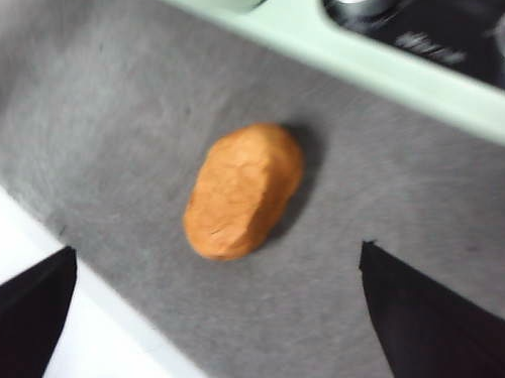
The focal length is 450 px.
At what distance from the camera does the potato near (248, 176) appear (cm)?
about 26.0 cm
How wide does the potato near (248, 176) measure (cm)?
about 5.9 cm
